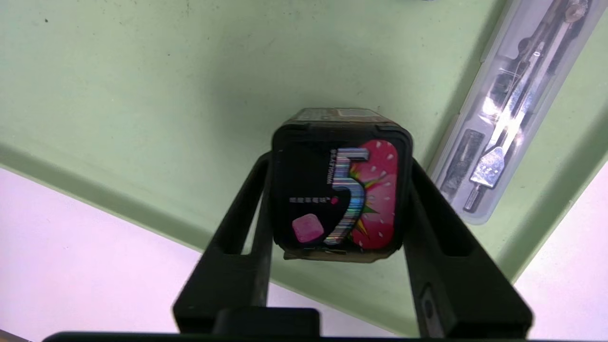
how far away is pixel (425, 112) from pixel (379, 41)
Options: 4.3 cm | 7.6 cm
4.3 cm
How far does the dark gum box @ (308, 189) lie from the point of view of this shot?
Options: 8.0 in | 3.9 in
3.9 in
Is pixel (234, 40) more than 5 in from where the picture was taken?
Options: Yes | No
Yes
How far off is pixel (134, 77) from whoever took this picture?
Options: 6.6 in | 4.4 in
6.6 in
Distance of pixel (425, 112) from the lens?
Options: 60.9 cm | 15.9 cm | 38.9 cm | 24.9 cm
15.9 cm
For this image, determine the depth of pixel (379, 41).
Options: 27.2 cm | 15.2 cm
15.2 cm
